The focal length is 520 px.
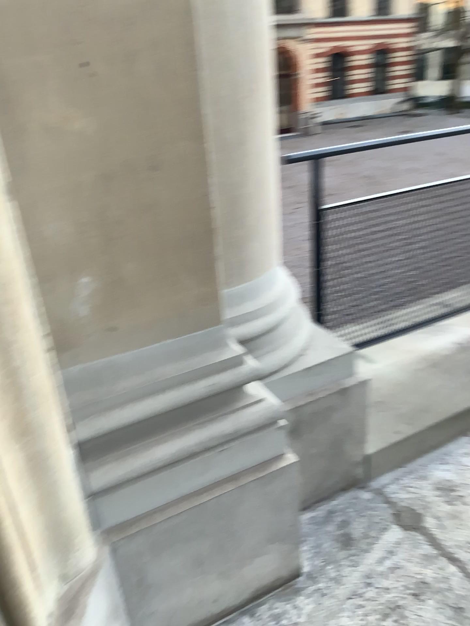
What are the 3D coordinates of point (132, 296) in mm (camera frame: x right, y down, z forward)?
(-236, -24, 1207)

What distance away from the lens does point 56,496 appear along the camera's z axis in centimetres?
106

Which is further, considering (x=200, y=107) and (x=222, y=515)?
(x=222, y=515)

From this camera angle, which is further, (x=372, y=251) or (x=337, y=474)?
(x=372, y=251)

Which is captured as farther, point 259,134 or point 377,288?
point 377,288

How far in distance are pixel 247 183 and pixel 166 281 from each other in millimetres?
418

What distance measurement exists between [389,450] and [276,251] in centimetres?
92

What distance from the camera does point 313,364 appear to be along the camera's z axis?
66.1 inches

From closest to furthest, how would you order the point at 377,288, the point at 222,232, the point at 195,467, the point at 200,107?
the point at 200,107 → the point at 222,232 → the point at 195,467 → the point at 377,288

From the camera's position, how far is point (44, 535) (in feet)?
3.35

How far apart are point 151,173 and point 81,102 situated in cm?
20

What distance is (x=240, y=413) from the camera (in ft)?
4.47

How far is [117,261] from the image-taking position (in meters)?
1.16

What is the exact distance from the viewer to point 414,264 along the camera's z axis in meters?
2.25

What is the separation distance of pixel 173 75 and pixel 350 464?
1.42 metres

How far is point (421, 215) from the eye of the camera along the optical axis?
2.18 meters

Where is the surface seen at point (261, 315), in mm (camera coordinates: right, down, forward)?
(85, 28, 1580)

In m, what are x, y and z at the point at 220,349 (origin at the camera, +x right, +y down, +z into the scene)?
(-0.04, 0.11, 1.35)

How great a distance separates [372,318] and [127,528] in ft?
4.59

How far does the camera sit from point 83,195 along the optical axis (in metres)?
1.08

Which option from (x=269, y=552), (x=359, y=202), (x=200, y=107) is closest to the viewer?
(x=200, y=107)

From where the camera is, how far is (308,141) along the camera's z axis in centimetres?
162

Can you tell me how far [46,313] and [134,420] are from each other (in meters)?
0.38
